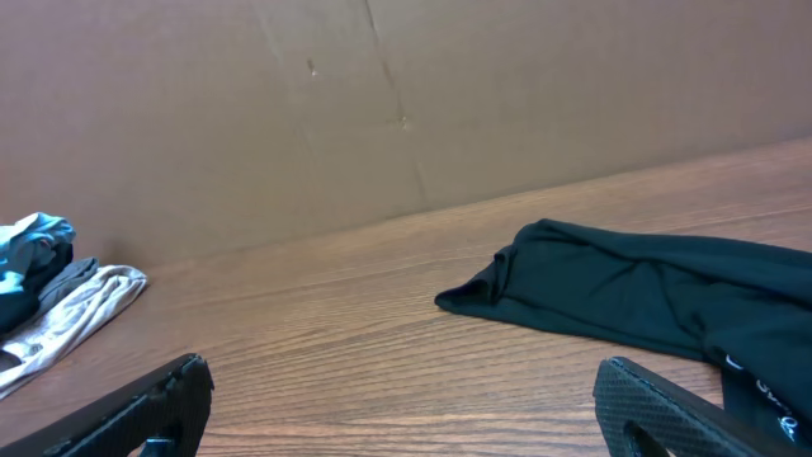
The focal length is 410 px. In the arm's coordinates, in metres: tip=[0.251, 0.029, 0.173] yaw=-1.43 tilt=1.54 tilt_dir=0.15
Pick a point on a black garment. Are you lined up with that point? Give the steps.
Black garment: pixel (694, 297)
Going straight down, the gripper lands: below the image
Offset right in the image ≈ 0.182 m
Offset up in the image ≈ 0.187 m
Image right, in the arm's axes = (cos(yaw), sin(yaw)) = (cos(-1.43), sin(-1.43)) = (0.140, -0.990)
Image up, in the arm's axes = (-sin(yaw), cos(yaw)) = (0.990, 0.140)
Move = offset right · image right + offset up · image up = 0.182 · (0.140, -0.990) + 0.187 · (0.990, 0.140) = (0.211, -0.154) m
Goal = tip + move = (0.251, 0.029) + (0.211, -0.154) = (0.462, -0.125) m
Distance to move = √(0.211² + (-0.154)²) = 0.261 m
Lined up (within 0.02 m)? 0.261 ≥ 0.02, so no
